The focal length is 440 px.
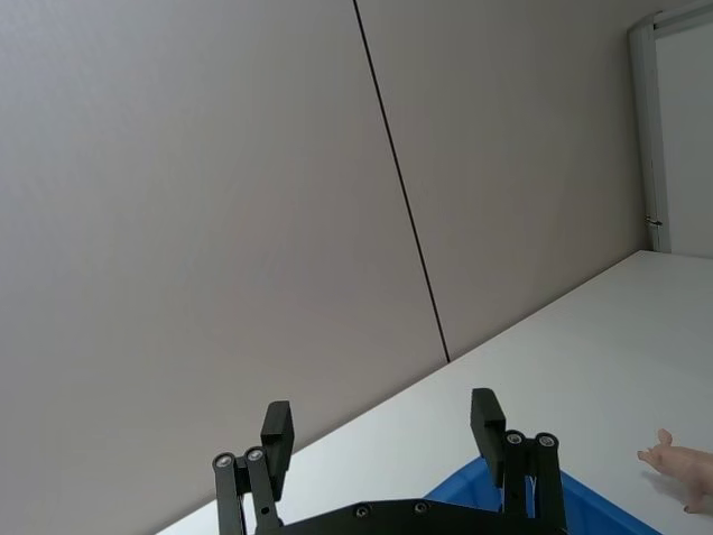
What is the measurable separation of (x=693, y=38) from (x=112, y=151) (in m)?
0.733

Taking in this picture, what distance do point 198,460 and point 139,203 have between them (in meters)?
0.284

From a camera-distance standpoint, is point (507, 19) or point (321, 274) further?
point (507, 19)

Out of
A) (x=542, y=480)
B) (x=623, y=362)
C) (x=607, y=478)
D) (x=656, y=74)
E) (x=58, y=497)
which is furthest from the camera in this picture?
(x=656, y=74)

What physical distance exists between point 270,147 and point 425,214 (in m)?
0.214

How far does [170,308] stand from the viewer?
0.452 m

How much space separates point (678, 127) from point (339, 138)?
519 millimetres

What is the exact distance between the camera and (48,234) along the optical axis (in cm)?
39.5

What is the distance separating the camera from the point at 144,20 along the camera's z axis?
0.399 metres

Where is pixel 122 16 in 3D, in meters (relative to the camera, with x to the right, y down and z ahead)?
(-0.210, -0.225, 0.391)

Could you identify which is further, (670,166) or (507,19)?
(670,166)

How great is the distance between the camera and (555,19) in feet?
1.988

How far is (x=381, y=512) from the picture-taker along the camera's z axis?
5.20 inches

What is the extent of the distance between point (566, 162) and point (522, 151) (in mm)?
92

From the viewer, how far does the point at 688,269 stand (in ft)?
2.166

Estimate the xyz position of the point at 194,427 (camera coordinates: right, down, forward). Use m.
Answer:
(-0.176, 0.174, 0.482)

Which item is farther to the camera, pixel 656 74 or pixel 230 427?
pixel 656 74

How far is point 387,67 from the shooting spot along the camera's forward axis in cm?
51.0

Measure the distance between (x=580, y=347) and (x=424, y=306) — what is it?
0.670ft

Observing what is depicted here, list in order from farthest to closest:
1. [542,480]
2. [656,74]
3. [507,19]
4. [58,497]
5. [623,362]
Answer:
[656,74] > [507,19] > [623,362] > [58,497] > [542,480]

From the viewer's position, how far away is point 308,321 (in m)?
0.520

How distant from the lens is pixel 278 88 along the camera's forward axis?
0.461 metres

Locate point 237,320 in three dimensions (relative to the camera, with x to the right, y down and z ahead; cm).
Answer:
(-13.0, 5.7, 48.3)
